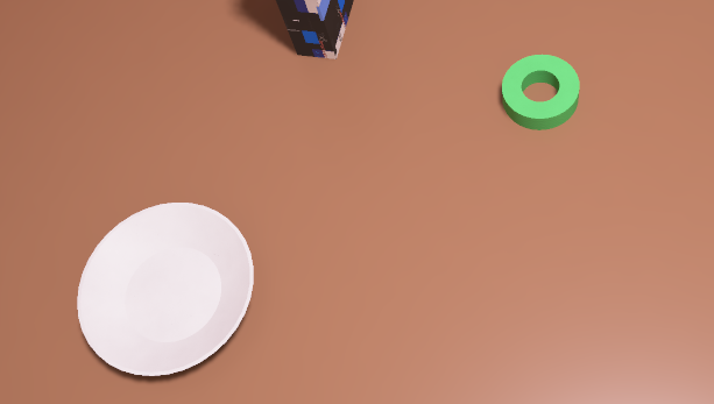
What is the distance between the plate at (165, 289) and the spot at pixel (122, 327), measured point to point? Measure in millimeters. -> 47 mm
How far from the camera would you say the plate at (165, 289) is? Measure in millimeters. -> 765 mm
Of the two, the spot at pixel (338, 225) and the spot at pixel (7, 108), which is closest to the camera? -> the spot at pixel (338, 225)
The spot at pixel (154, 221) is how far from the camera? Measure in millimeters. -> 780 mm
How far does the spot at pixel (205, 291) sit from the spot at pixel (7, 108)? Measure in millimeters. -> 303 mm
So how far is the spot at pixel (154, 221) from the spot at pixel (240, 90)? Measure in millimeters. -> 155 mm
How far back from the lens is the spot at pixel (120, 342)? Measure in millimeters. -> 741 mm
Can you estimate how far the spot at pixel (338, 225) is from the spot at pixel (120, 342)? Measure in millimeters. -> 205 mm
